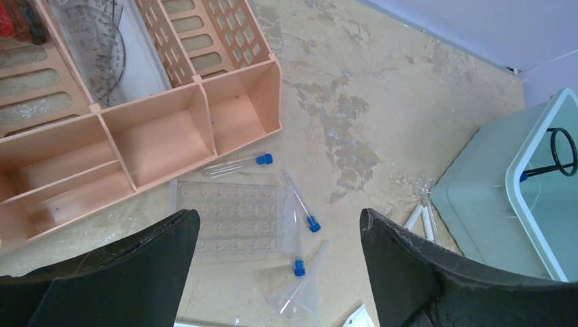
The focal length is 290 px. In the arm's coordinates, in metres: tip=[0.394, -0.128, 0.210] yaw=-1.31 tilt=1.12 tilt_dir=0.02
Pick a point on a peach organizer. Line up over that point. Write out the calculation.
Peach organizer: pixel (87, 154)
Where the gripper would land: (203, 225)
Offset right in the picture ~ -0.112 m
Offset up in the picture ~ 0.061 m
Picture right, in the arm's axes = (cos(yaw), sin(yaw)) = (cos(-1.31), sin(-1.31)) = (0.258, -0.966)
Picture up, in the arm's axes = (-sin(yaw), cos(yaw)) = (0.966, 0.258)
Move = offset right * picture right + offset up * picture up = -0.112 * (0.258, -0.966) + 0.061 * (0.966, 0.258) = (0.030, 0.124) m
Goal = tip + move = (0.394, -0.128) + (0.030, 0.124) = (0.424, -0.004) m
Distance to move = sqrt(0.030**2 + 0.124**2) = 0.128 m
Lined up already (within 0.02 m)? 0.128 >= 0.02, so no
